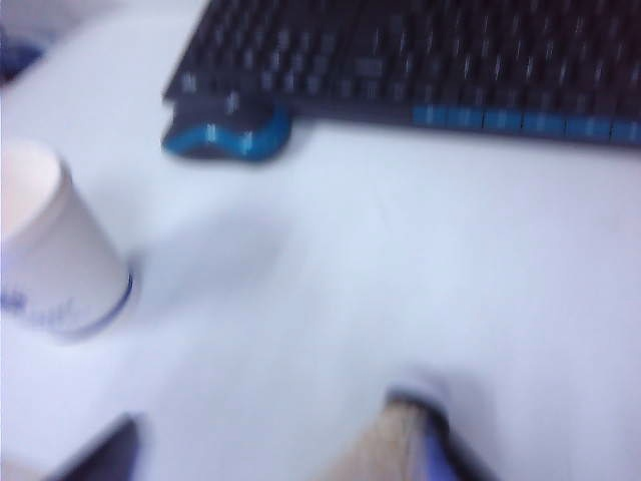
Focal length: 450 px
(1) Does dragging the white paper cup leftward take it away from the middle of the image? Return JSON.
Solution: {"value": "yes"}
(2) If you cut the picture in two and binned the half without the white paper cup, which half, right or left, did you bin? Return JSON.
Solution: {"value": "right"}
